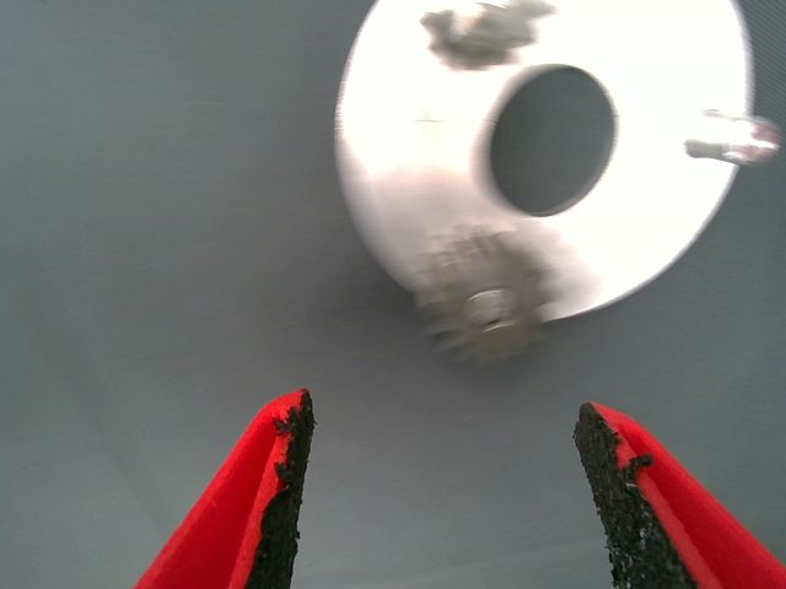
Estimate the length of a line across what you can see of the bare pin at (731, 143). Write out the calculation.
Real size ≈ 1.5 cm
Edge pixels: (728, 162), (736, 117)
Size in the image = √((736 − 728)² + (162 − 117)²) = 46 px
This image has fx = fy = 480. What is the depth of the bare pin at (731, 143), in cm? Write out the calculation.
Depth = focal length × real size ÷ size in the image = 480 × 1.5 ÷ 46 = 15.7 cm
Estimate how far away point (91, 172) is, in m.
0.16
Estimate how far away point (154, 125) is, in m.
0.16
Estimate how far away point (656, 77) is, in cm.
16.1
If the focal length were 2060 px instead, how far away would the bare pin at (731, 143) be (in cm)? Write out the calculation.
Depth = focal length × real size ÷ size in the image = 2060 × 1.5 ÷ 46 = 67.2 cm
